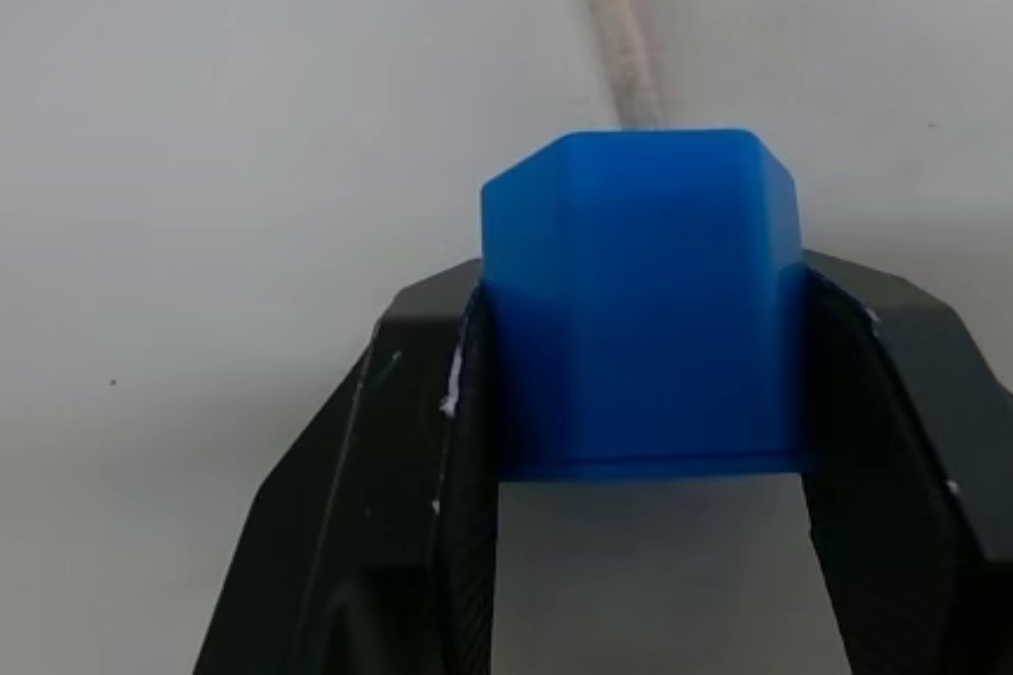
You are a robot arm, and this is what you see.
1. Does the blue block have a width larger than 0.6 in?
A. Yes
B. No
A. Yes
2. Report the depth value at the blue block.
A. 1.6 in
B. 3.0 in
B. 3.0 in
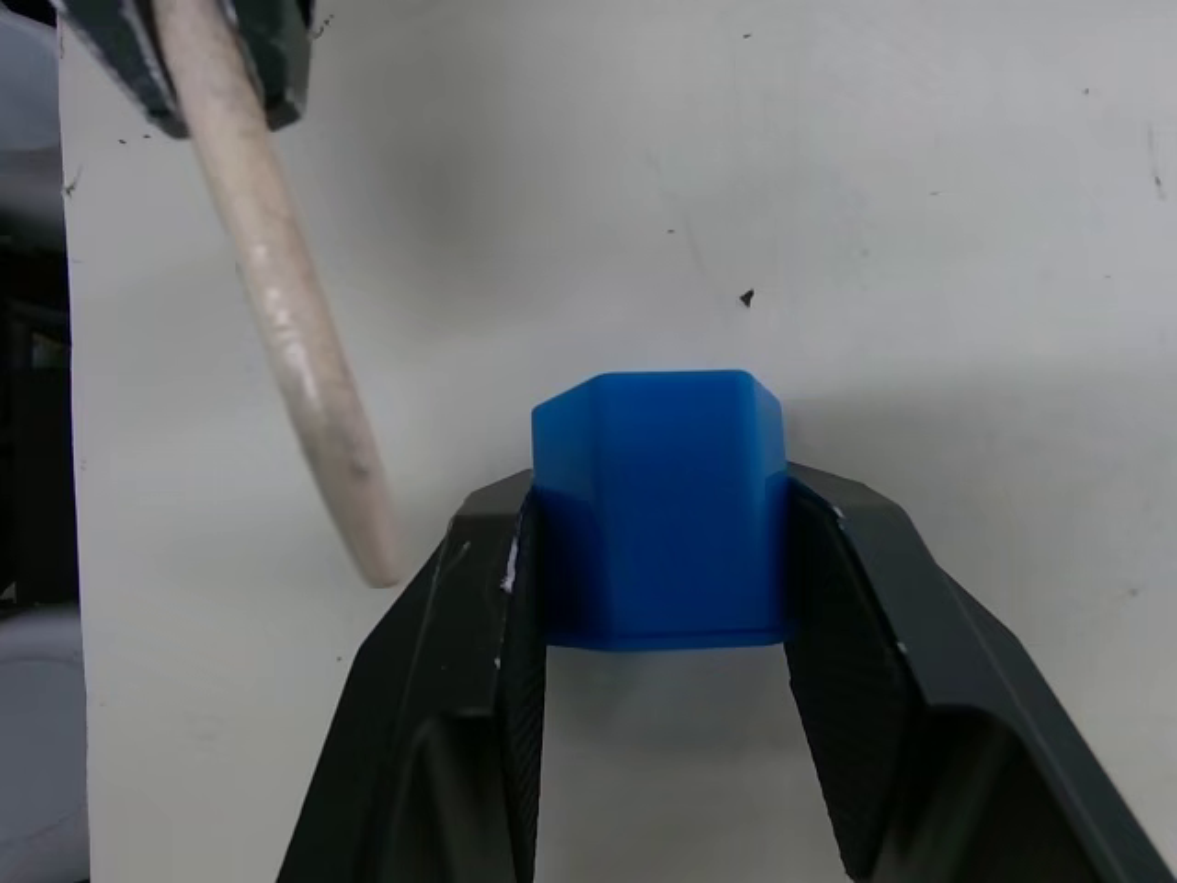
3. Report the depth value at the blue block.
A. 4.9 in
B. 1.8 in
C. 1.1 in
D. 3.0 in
D. 3.0 in
